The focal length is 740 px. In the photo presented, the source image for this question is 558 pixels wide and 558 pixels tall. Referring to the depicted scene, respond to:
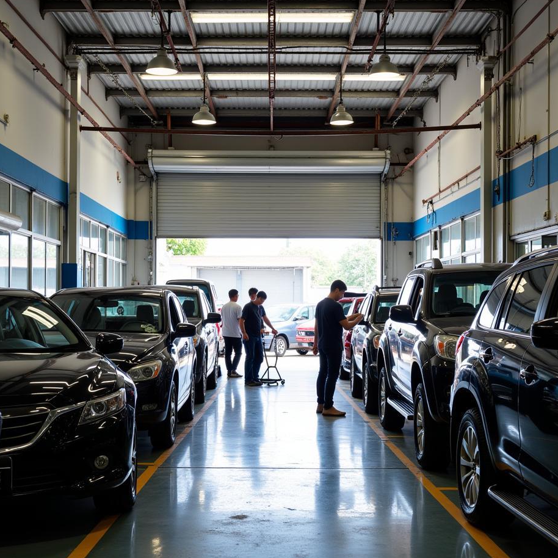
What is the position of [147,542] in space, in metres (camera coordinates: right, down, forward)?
(-0.86, 1.72, 4.80)

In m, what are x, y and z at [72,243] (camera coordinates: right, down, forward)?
(-4.93, -0.85, 17.71)

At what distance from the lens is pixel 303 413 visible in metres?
11.0

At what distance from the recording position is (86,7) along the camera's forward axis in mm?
14792

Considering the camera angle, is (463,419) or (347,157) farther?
(347,157)

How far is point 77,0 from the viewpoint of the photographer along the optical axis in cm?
1539

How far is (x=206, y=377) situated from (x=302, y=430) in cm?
322

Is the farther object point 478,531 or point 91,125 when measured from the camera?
point 91,125

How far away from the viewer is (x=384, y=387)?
9.42 meters

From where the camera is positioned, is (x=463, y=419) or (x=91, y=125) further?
(x=91, y=125)

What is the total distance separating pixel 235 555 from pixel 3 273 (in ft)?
34.5

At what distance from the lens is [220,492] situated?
620cm

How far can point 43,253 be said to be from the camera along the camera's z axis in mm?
16347

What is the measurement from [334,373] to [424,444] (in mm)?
3614

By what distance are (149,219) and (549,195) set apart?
15.6m

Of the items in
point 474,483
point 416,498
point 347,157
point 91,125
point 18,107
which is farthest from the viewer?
point 347,157

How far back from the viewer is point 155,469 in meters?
7.09

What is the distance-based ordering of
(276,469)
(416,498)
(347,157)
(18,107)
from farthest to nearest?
(347,157)
(18,107)
(276,469)
(416,498)

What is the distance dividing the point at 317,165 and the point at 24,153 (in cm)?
1147

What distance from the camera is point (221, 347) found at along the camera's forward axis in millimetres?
23536

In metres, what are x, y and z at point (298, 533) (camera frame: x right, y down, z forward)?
(0.13, 1.74, 5.04)

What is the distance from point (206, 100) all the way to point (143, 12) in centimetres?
653

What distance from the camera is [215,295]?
1675cm
